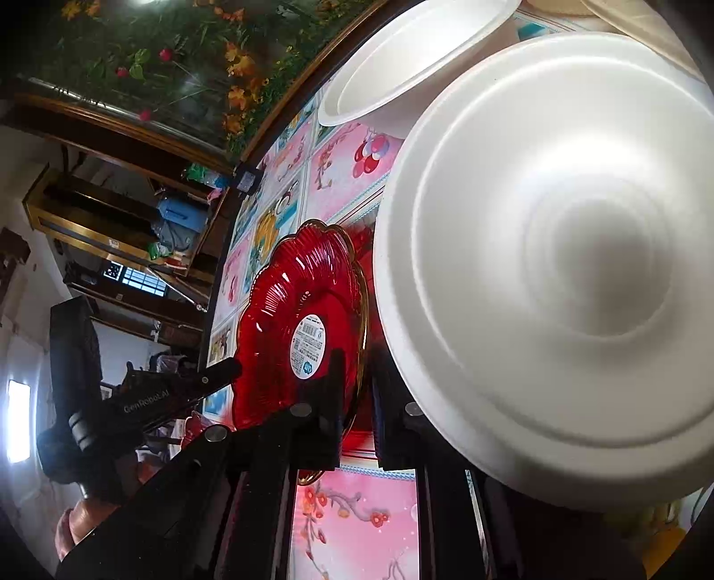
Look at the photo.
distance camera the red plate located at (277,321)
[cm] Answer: It's 19.8 cm away.
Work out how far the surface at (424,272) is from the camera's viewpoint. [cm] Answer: The surface at (424,272) sits about 9.1 cm away.
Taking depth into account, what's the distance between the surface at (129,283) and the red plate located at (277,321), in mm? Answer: My estimate is 3467 mm.
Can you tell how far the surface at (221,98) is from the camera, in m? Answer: That's 0.953 m.
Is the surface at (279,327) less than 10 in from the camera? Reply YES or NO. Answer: YES
